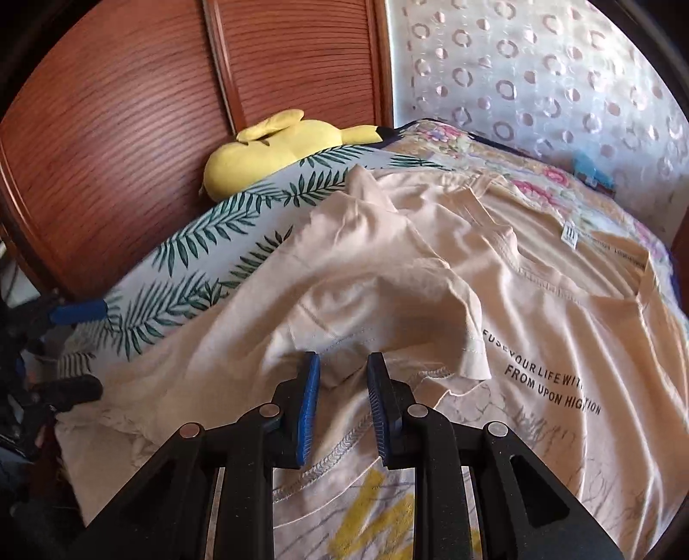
(1) Which sits further from the lens, the point at x=328, y=345 or the point at x=329, y=443? Reply in plain English.
Solution: Of the point at x=329, y=443 and the point at x=328, y=345, the camera is farther from the point at x=328, y=345.
(2) Which sits further from the lens, the point at x=488, y=346 or the point at x=411, y=110? Reply in plain English.
Solution: Of the point at x=411, y=110 and the point at x=488, y=346, the camera is farther from the point at x=411, y=110.
(3) Which sits further from the lens, the point at x=211, y=294 or the point at x=356, y=334? Reply in plain English.
Solution: Of the point at x=356, y=334 and the point at x=211, y=294, the camera is farther from the point at x=211, y=294.
(4) Need depth of the point at x=222, y=359 from the camera. (Unit: cm) Reply in plain English.
Solution: The distance between the lens and the point at x=222, y=359 is 12.5 centimeters.
(5) Measure the straight-line distance from the point at x=488, y=346 to the point at x=356, y=334. (Unit: cm) Reply in plain English.
Solution: Going straight from the point at x=488, y=346 to the point at x=356, y=334 covers 6.6 centimeters.
(6) How far do you reckon the point at x=222, y=359 is from the point at x=329, y=443, in cm? Reply in plain English.
Solution: Measured in 3D, the distance from the point at x=222, y=359 to the point at x=329, y=443 is 6.8 centimeters.
